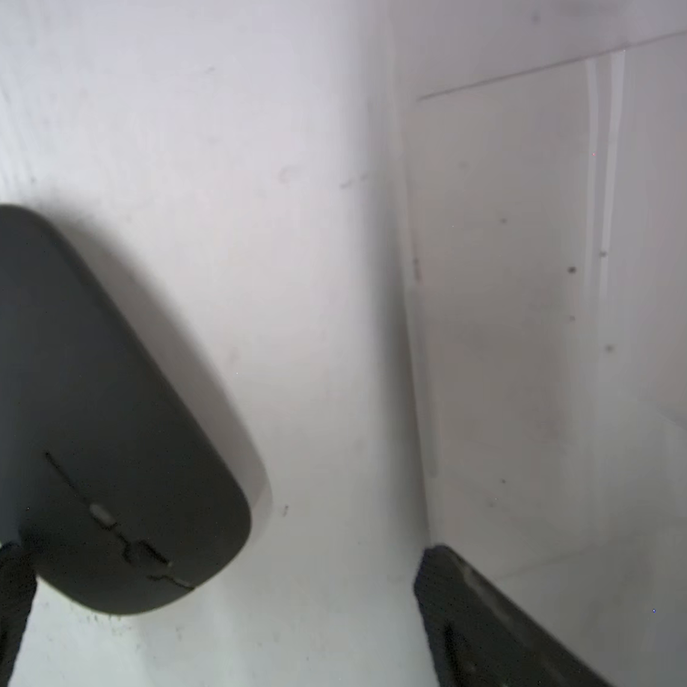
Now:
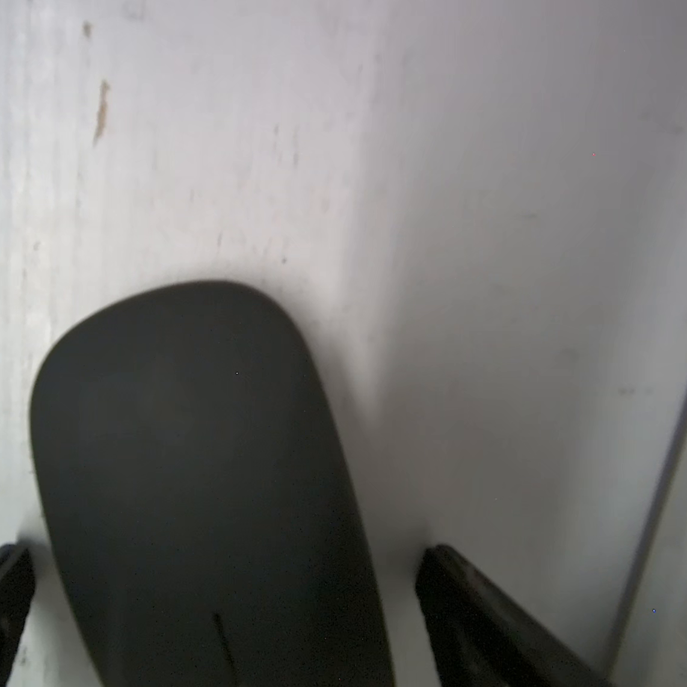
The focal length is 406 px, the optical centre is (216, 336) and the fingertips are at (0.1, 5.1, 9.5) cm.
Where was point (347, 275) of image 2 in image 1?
[88, 172]
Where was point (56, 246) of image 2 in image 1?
out of view
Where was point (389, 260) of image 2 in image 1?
[113, 151]
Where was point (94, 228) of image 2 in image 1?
out of view
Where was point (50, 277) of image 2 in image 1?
out of view
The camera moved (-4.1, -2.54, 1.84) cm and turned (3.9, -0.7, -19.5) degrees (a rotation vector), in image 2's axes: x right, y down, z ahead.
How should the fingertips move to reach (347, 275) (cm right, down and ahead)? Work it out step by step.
Same point in image 1: (88, 172)
Lens distortion: small
Corrected for the turn = (88, 172) rotated by (-3.9, 0.7, 19.5) degrees = (152, 172)
Parallax in x = 152 - 347 = -195 px
Pixels from centre = 152 - 216 = -64 px
Depth = (focal length * move right - pixels from centre * move ahead) / parallax = (406 * (-4.1) - (-64) * 1.84) / (-195) = (-1664.6 - (-117.76)) / (-195) = -1546.84 / (-195) = 7.9 cm
Right of the camera = (x - centre x) * depth / focal length = (347 - 216) * 7.9 / 406 = 2.5 cm
Down from the camera = (y - centre y) * depth / focal length = (275 - 336) * 7.9 / 406 = -1.2 cm
From the fingertips = (right, down, depth) - fingertips = (2.5, -1.2, 7.9) - (0.1, 5.1, 9.5) = (2.4, -6.3, -1.6) cm
Between the fingers? no
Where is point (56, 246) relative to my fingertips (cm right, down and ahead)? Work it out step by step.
Same point in image 1: out of view, so can't triangulate
Estimated depth: about 7.7 cm
Right of the camera = (x - centre x) * depth / focal length = (56 - 216) * 7.7 / 406 = -3.0 cm
Down from the camera = (y - centre y) * depth / focal length = (246 - 336) * 7.7 / 406 = -1.7 cm
From the fingertips = (right, down, depth) - fingertips = (-3.0, -1.7, 7.7) - (0.1, 5.1, 9.5) = (-3.1, -6.8, -1.8) cm
Between the fingers? no
